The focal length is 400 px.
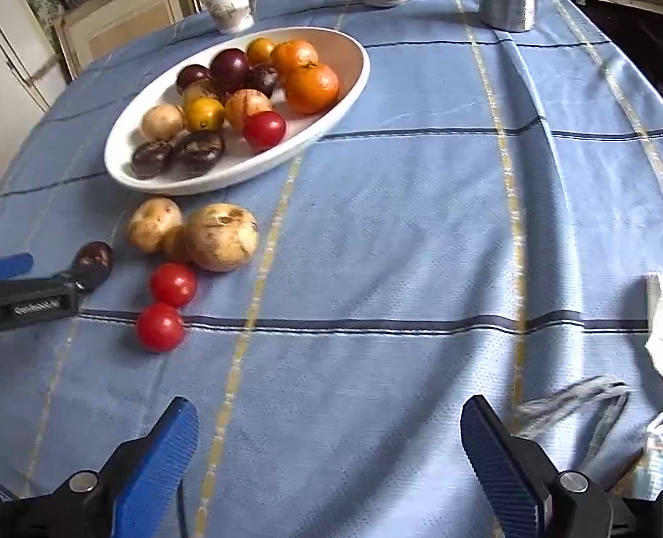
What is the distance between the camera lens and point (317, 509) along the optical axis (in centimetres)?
16.5

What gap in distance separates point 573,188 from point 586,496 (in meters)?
0.233

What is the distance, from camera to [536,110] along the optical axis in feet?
0.872

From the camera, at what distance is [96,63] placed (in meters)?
0.622

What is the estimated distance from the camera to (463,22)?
0.393 m

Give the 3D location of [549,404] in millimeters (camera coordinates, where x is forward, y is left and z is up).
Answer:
(152, -99, -60)

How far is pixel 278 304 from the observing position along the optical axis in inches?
9.21

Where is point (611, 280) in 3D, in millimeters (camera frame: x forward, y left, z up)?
(194, -166, -4)

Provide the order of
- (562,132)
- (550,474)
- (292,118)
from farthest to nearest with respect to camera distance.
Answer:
(292,118) → (562,132) → (550,474)

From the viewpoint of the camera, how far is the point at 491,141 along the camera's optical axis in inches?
10.70

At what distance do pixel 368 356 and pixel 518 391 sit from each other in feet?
0.264

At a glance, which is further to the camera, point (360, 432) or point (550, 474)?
point (360, 432)

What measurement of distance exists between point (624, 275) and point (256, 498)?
24.4cm

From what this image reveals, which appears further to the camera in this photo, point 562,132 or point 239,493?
point 562,132

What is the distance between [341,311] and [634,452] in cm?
18.1

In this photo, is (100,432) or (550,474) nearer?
(550,474)

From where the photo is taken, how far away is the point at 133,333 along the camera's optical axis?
24.6cm

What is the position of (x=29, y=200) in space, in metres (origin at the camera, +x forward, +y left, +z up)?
(0.395, 0.385, 0.096)

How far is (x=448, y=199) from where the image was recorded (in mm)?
250

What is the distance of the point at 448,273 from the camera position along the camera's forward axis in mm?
220

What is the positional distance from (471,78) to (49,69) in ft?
5.606

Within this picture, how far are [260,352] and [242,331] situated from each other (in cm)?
1.9

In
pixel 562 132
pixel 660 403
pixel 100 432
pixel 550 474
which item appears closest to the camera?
pixel 550 474
